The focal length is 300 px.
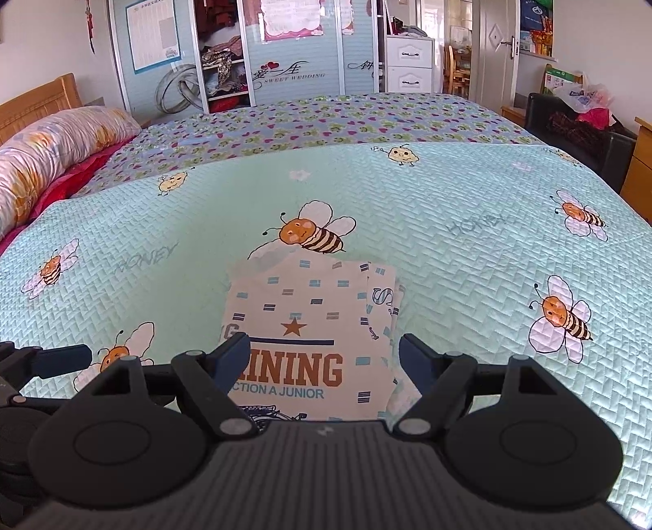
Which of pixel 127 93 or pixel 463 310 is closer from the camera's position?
pixel 463 310

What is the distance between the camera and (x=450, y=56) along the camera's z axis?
347.4 centimetres

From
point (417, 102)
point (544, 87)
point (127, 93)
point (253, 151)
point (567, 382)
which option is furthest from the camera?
point (127, 93)

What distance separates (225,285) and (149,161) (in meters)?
0.765

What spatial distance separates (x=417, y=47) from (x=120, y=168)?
210.8cm

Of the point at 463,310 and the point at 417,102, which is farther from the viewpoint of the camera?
the point at 417,102

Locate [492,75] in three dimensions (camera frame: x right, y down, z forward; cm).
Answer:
(151.8, -175.3, 209.0)

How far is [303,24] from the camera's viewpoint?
64.32 inches

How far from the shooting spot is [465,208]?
0.502 meters

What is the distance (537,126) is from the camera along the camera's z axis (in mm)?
1301

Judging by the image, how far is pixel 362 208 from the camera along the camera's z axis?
51.5 cm

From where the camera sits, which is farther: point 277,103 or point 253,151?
point 277,103

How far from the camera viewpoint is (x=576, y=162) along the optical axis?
65.8cm

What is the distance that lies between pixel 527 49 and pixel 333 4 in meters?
1.626

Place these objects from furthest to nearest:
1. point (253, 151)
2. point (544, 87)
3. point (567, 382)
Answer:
1. point (544, 87)
2. point (253, 151)
3. point (567, 382)

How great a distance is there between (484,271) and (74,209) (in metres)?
1.022

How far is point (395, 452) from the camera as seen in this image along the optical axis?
0.155 ft

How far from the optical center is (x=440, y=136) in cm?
81.4

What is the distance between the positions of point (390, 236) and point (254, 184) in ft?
1.084

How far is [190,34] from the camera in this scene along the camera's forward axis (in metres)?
1.557

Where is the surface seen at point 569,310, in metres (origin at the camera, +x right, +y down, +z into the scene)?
(0.323, 0.060, 0.309)

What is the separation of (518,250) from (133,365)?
19.42 inches

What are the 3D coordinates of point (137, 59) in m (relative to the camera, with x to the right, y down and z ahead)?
(-1.466, -1.584, 1.573)
